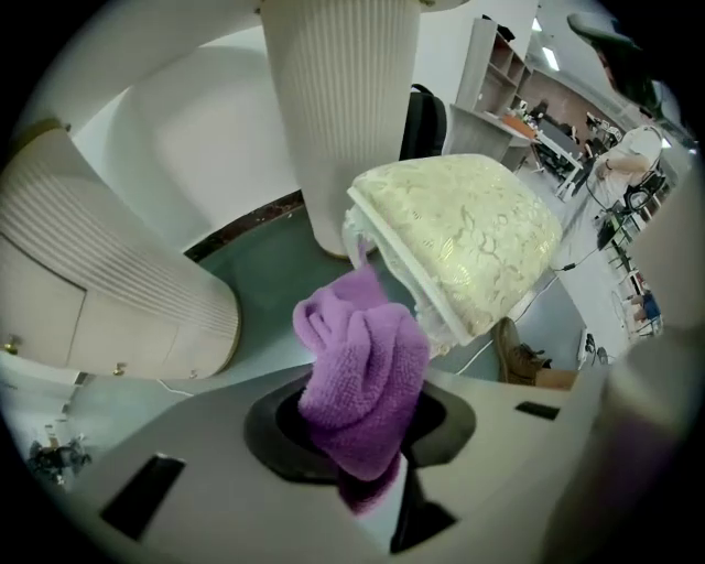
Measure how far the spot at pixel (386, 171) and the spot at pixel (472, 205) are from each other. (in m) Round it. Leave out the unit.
0.12
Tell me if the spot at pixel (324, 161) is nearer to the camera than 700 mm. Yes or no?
Yes
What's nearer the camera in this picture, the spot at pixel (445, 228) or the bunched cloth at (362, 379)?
bunched cloth at (362, 379)
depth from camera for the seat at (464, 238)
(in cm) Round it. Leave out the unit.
15
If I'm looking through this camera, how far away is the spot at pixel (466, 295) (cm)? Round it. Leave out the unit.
14
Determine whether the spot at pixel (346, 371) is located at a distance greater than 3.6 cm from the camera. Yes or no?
Yes
